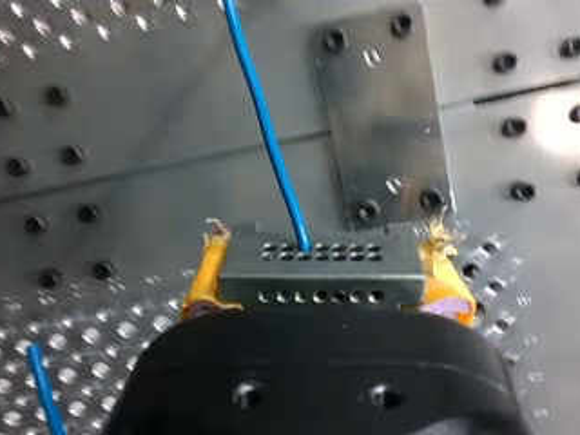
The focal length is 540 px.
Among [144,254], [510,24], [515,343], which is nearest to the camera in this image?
[510,24]

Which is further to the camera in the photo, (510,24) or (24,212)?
(24,212)

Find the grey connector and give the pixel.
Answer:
(318, 296)

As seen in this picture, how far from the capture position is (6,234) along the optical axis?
11.68 inches

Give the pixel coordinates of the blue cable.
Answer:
(267, 136)

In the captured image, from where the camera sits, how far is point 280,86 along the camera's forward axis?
261mm

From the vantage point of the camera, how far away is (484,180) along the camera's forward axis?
25.3cm

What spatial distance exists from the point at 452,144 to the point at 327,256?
156 millimetres

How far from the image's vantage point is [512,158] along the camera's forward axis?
24.9 centimetres

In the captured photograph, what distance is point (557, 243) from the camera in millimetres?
253

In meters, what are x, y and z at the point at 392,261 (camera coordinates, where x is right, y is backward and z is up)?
(0.022, -0.116, -0.010)

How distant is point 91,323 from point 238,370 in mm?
245

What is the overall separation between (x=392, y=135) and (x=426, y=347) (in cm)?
18.7

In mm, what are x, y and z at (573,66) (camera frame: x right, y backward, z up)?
(127, -239, 68)

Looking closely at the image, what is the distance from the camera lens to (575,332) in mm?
258

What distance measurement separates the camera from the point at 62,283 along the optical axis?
296 millimetres

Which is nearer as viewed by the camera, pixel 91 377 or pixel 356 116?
pixel 356 116

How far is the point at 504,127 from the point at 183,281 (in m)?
0.18

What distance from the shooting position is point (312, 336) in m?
0.08
